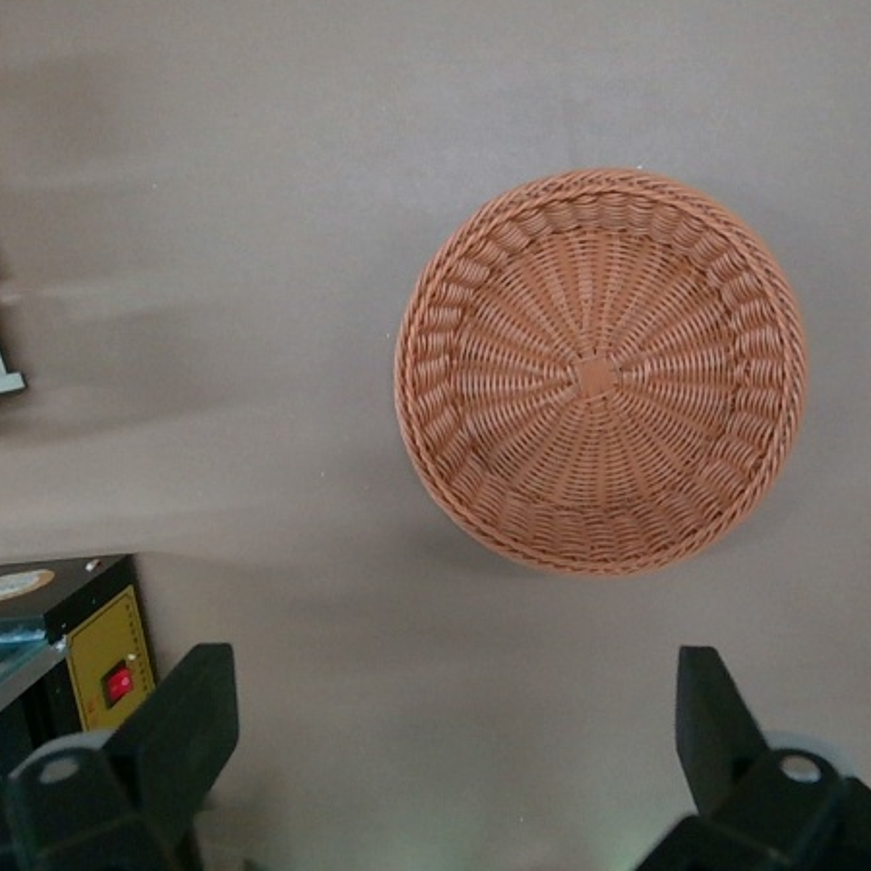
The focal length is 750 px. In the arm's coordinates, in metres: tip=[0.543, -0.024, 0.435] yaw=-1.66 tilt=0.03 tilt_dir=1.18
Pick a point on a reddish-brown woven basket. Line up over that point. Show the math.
Reddish-brown woven basket: at (600, 349)
Going straight down, the gripper lands at: (515, 398)
Gap right in the image ≈ 0.065 m
Gap up in the image ≈ 0.037 m
Image right, in the arm's axes = (cos(yaw), sin(yaw)) = (cos(-1.66), sin(-1.66)) = (-0.089, -0.996)
Image up, in the arm's axes = (-sin(yaw), cos(yaw)) = (0.996, -0.089)
Move = gap right × image right + gap up × image up = 0.065 × (-0.089, -0.996) + 0.037 × (0.996, -0.089) = (0.031, -0.068) m
Target = tip + move = (0.543, -0.024) + (0.031, -0.068) = (0.574, -0.092) m
Distance to move = √(0.031² + (-0.068)²) = 0.075 m
Lined up before moving (within 0.02 m)? 0.075 ≥ 0.02, so no
